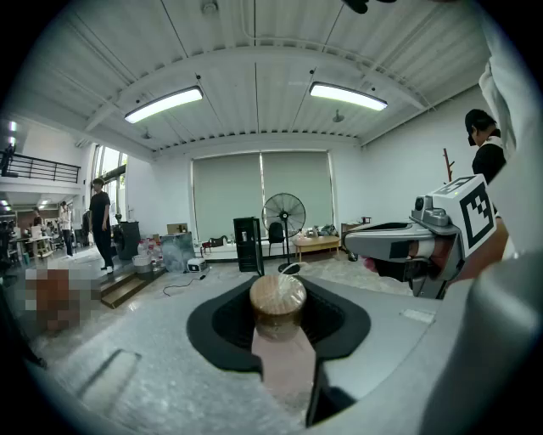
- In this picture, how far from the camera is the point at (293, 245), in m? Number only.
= 2.87
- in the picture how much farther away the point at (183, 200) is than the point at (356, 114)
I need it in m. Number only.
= 0.79
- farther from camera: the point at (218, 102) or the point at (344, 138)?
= point at (344, 138)
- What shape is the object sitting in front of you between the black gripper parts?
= It is roughly cylindrical, with a rounded top.
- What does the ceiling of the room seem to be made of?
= It seems to be made of white corrugated metal panels.
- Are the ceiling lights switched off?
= No, they're on.
